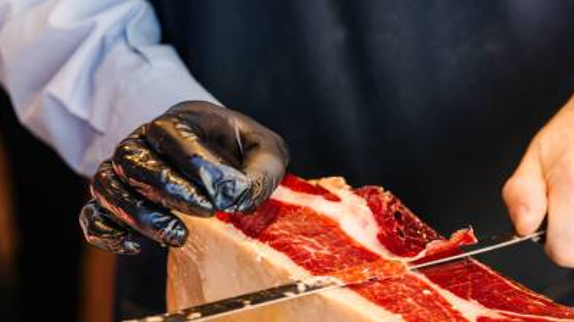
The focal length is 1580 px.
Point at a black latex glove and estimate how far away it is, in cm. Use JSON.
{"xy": [181, 176], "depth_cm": 91.4}
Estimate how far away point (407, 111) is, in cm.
118.8
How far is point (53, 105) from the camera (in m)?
1.142
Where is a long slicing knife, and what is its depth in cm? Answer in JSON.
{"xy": [239, 304], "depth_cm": 88.1}
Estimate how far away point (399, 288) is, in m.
0.932
